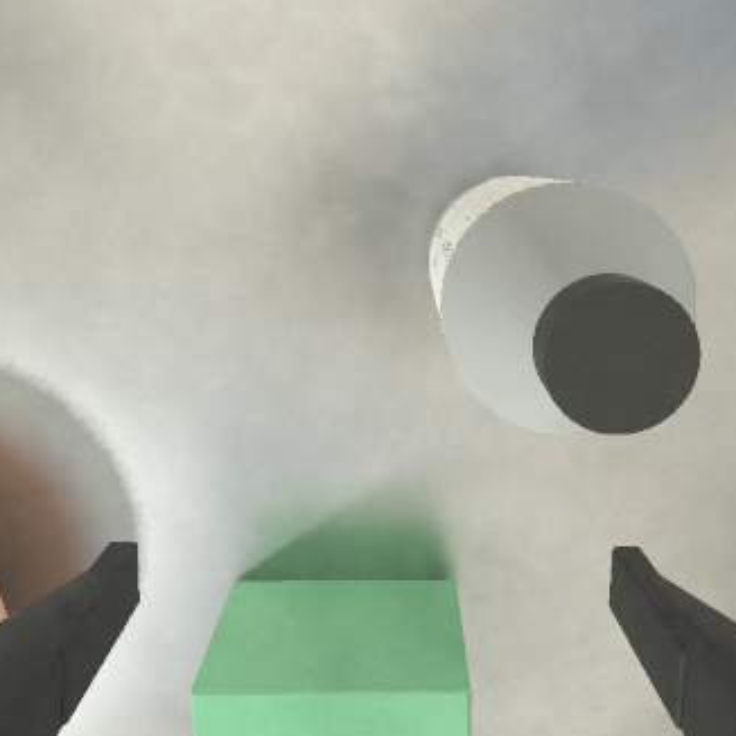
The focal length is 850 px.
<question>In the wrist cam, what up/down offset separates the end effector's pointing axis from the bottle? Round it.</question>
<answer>Moving 4 centimetres up aligns it.</answer>
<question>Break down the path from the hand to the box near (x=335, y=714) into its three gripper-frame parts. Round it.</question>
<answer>1 centimetre left, 10 centimetres down and 12 centimetres forward in the gripper frame.</answer>
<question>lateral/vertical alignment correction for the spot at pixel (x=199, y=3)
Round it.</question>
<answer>Approximately 6 centimetres left and 13 centimetres up.</answer>
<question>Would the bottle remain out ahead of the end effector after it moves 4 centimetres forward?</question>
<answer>No</answer>
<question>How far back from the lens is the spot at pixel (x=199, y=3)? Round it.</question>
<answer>Estimated at 30 centimetres.</answer>
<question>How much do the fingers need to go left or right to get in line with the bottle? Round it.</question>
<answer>Estimate: 4 centimetres right.</answer>
